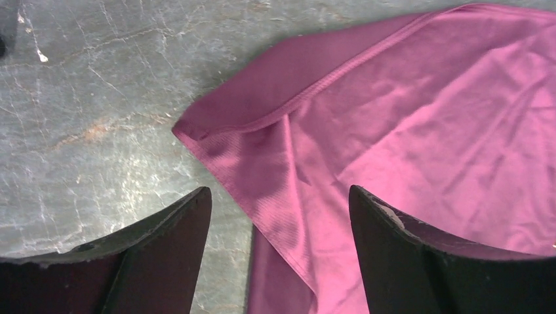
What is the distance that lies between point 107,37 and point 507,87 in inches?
14.85

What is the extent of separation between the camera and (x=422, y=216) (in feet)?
0.970

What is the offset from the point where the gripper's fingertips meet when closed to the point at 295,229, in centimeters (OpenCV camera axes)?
(1.4, 4.6, 10.8)

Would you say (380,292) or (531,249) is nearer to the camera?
(380,292)

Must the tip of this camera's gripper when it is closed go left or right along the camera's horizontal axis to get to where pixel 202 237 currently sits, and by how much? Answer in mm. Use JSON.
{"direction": "left", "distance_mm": 35}

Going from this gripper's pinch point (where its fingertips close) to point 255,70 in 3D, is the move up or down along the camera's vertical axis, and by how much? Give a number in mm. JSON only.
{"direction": "up", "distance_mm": 87}

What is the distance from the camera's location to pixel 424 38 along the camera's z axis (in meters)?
0.262

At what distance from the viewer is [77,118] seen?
19.8cm

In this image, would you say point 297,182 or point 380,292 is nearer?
point 380,292

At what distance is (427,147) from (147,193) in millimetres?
261

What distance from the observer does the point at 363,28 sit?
24.2cm

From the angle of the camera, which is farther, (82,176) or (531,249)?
(531,249)

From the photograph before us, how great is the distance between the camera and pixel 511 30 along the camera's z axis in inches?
11.30

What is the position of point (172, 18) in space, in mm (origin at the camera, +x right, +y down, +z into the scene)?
(-80, -101, 204)

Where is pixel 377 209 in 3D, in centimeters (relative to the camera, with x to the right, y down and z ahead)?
(3.6, 2.0, 10.7)

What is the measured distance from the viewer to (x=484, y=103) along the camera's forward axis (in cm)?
29.4

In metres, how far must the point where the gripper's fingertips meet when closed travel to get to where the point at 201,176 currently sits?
0.101

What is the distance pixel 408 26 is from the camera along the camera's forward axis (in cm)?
25.4

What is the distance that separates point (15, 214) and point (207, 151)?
13.9cm

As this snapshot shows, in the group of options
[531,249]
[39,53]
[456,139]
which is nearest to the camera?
[39,53]

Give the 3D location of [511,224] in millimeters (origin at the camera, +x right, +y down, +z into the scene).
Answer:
(274, 80, 335)

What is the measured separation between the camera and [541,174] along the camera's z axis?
1.100 feet

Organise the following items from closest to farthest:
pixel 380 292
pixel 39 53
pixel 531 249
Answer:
pixel 380 292 < pixel 39 53 < pixel 531 249

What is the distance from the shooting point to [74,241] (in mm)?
210

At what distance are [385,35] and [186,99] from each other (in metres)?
0.178

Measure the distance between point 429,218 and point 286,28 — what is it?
239 mm

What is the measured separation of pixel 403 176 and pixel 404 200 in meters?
0.026
